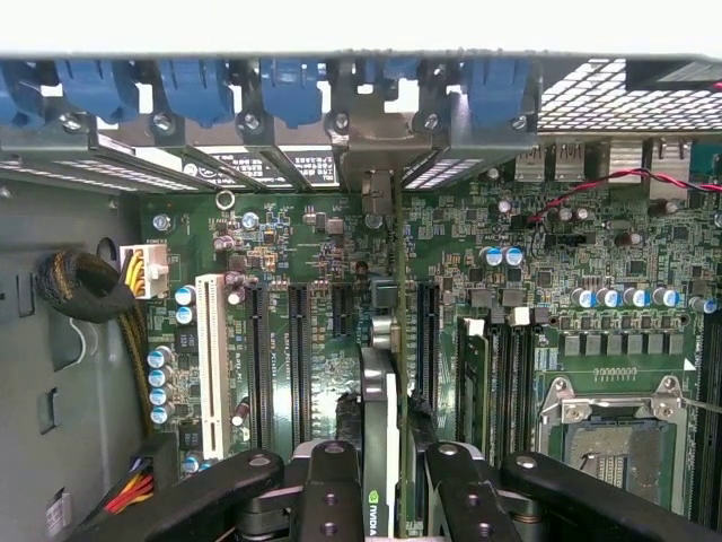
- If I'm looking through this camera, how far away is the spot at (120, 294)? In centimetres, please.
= 17.1
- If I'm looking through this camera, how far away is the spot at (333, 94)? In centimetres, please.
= 9.9
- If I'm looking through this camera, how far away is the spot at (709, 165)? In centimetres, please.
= 20.9
